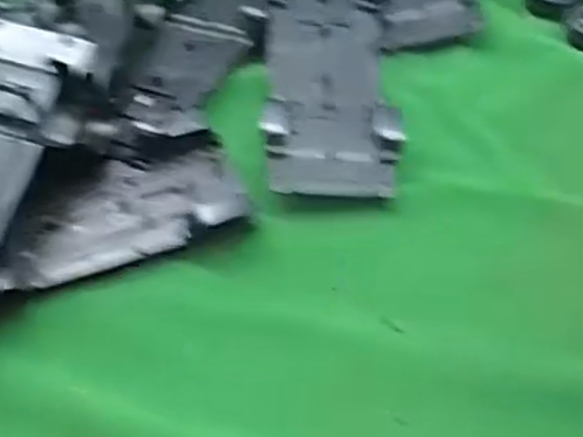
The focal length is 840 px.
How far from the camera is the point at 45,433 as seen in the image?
377 mm

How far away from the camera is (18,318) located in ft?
1.35

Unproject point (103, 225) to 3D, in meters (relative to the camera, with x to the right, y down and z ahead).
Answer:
(-0.103, 0.004, 0.451)

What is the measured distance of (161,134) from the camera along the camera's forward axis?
18.57 inches

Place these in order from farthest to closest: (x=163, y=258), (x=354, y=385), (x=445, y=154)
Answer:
(x=445, y=154), (x=163, y=258), (x=354, y=385)

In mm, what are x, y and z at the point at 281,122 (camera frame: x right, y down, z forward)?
(-6, -54, 475)

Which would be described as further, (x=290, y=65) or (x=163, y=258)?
(x=290, y=65)

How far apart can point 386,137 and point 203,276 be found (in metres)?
0.13

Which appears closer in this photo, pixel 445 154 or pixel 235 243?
pixel 235 243

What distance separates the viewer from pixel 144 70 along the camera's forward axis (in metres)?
0.54

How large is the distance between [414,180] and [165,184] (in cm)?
14.5

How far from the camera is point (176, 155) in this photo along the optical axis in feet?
1.57

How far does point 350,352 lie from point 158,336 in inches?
3.81

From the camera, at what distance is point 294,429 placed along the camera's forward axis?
397 millimetres

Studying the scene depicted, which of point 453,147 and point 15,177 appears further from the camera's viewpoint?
point 453,147

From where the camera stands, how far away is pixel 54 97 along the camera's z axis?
1.421 feet

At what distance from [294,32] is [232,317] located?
0.663 feet

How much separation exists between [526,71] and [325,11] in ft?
0.45

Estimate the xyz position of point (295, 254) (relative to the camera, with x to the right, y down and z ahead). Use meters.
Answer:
(0.002, 0.019, 0.453)

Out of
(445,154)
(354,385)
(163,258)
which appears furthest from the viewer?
(445,154)

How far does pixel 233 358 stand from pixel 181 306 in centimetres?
4.0

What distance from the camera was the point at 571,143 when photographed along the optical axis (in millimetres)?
523

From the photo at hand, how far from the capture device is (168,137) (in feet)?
1.55
